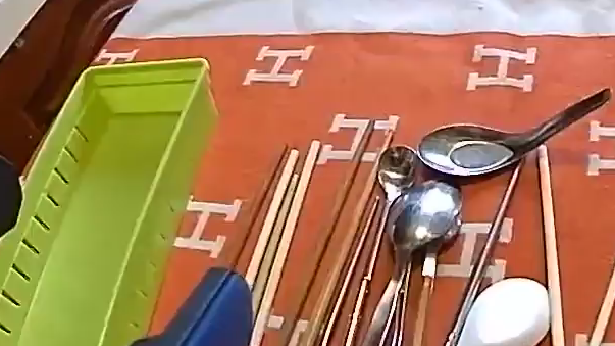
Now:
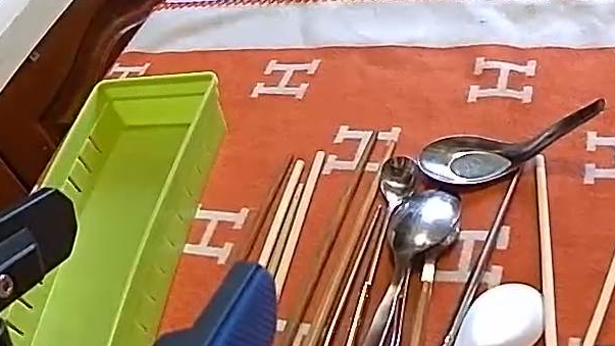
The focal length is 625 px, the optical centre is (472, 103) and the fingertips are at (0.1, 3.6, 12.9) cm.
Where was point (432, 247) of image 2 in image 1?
[434, 240]
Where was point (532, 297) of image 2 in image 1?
[537, 292]
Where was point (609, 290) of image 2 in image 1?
out of view
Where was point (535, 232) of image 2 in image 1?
[539, 224]
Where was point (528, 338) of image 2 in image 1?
[534, 335]
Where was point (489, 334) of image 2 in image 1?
[493, 331]
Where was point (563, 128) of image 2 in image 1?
[566, 118]
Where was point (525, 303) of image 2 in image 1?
[531, 298]
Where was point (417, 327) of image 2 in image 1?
[420, 323]
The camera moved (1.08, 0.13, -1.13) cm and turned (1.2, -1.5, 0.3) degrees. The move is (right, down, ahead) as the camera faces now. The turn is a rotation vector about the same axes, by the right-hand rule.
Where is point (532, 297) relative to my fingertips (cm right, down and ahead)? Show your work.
Match in image 1: (537, 292)
Lens distortion: small
Without the rotation = (537, 292) rotated by (-1.2, 1.5, -0.3) degrees = (555, 307)
Parallax in x = 555 - 532 = 23 px
Pixels from centre = 555 - 472 = 83 px
Depth = (focal length × move right - pixels from centre × move ahead) / parallax = (625 × 1.08 - 83 × (-1.13)) / 23 = (675 - (-93.79)) / 23 = 768.79 / 23 = 33.4 cm
Right of the camera ≈ 3.3 cm
Down from the camera ≈ 10.8 cm
Offset = (right, down, depth) - fingertips = (3.3, 10.8, 33.4) - (0.1, 3.6, 12.9) = (3.2, 7.2, 20.5) cm
Between the fingers? no
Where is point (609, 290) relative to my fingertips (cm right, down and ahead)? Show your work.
Match in image 1: out of view, so can't triangulate
Estimated depth ≈ 32.9 cm
Right of the camera ≈ 7.6 cm
Down from the camera ≈ 10.3 cm
Offset = (right, down, depth) - fingertips = (7.6, 10.3, 32.9) - (0.1, 3.6, 12.9) = (7.5, 6.7, 20.0) cm
Between the fingers? no
